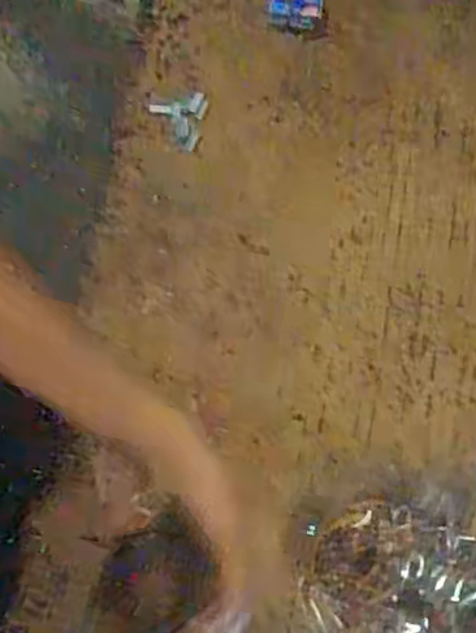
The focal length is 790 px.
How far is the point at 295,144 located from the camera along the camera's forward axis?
3.092 feet

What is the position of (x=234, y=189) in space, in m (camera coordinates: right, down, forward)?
(-0.002, -0.145, 0.919)

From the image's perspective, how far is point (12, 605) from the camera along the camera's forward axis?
19.61 inches

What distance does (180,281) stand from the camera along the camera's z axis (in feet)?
2.938

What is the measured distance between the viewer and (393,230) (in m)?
0.909

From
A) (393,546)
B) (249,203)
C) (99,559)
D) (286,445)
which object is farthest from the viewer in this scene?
(249,203)

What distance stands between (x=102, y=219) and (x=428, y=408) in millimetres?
421

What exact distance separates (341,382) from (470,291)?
18.3cm

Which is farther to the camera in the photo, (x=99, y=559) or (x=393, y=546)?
(x=393, y=546)

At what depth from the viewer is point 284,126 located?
37.30 inches

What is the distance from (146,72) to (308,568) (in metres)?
0.576

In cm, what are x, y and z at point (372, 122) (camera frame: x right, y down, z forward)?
(16.1, -23.0, 94.3)

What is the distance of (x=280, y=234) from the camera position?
900 mm

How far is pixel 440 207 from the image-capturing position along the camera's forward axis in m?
0.910

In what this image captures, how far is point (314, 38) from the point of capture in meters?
0.939

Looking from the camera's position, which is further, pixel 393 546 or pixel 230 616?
pixel 393 546

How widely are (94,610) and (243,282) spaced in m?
0.446

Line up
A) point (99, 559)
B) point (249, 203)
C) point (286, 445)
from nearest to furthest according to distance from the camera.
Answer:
point (99, 559) < point (286, 445) < point (249, 203)

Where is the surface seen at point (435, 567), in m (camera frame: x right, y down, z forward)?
(0.194, 0.248, 0.749)

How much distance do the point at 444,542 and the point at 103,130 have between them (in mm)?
580

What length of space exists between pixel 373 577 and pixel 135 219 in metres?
0.471

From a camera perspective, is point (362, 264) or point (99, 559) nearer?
point (99, 559)

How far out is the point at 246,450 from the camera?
0.824 m
